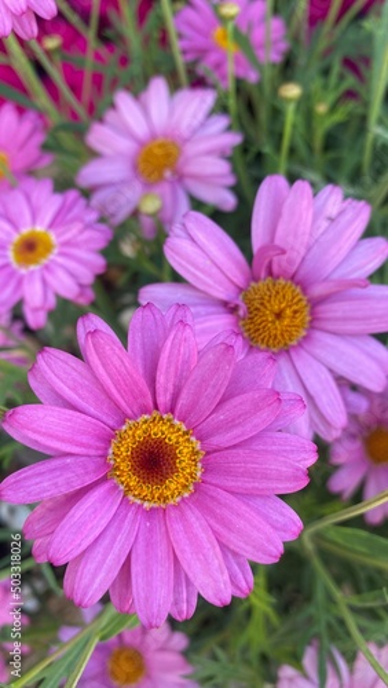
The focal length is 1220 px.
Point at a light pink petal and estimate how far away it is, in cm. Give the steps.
Pixel: (152, 568)
Edge pixels: (152, 628), (153, 509)
Span in pixels = sqrt((153 - 152)**2 + (628 - 509)**2) = 119 px
Physical span ~ 2.1 cm
Depth = focal length * physical span / span in pixels = 1220 * 2.1 / 119 = 21.5 cm
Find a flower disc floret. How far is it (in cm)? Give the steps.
Pixel: (156, 460)
Edge pixels: (120, 430), (191, 491)
Span in pixels = sqrt((191 - 120)**2 + (491 - 430)**2) = 94 px
Physical span ~ 1.8 cm
Depth = focal length * physical span / span in pixels = 1220 * 1.8 / 94 = 23.4 cm
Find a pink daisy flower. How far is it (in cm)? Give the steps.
Pixel: (160, 154)
Edge pixels: (77, 179), (240, 134)
Span in pixels = sqrt((240 - 77)**2 + (179 - 134)**2) = 169 px
Physical span ~ 4.3 cm
Depth = focal length * physical span / span in pixels = 1220 * 4.3 / 169 = 31.0 cm
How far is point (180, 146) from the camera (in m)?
0.316
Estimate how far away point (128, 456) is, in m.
0.226
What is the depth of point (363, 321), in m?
0.240
